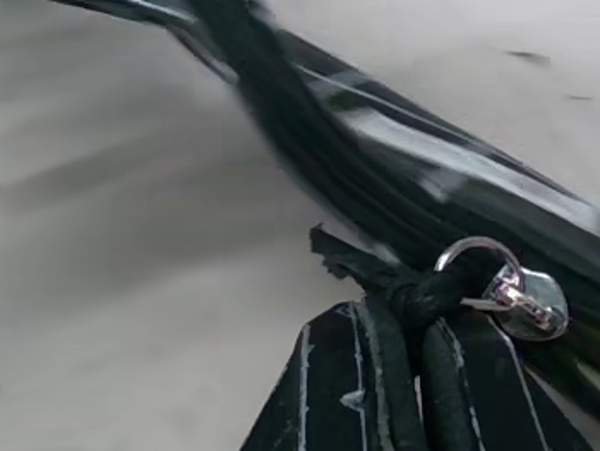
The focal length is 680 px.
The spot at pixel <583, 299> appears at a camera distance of 9 cm.
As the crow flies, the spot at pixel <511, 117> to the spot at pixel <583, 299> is 16 cm.
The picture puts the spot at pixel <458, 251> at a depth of 9 cm.
